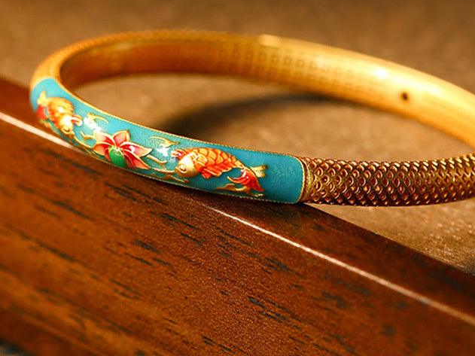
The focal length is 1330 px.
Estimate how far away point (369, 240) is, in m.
0.15
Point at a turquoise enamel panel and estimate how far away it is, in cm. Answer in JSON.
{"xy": [168, 150], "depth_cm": 15.8}
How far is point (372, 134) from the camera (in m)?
0.21
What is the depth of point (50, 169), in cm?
17.5
